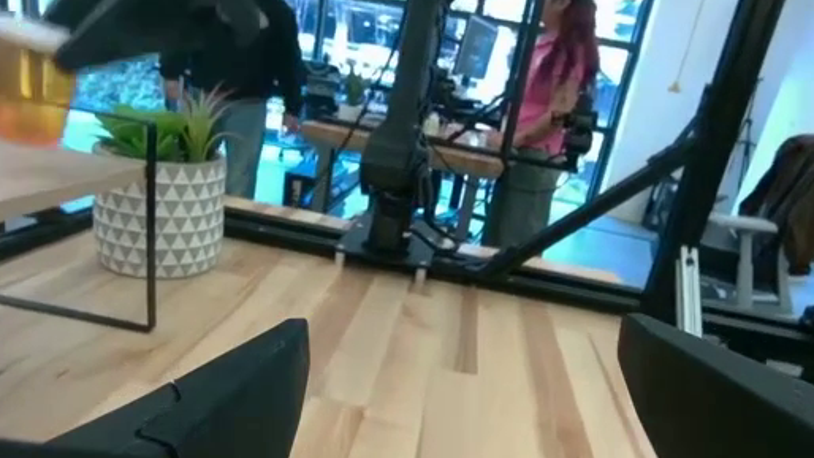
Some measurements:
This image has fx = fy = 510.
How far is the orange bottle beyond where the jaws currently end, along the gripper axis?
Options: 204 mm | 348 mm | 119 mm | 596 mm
204 mm
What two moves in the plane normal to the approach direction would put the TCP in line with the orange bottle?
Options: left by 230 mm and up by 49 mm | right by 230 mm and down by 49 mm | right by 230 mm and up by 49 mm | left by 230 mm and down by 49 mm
left by 230 mm and up by 49 mm
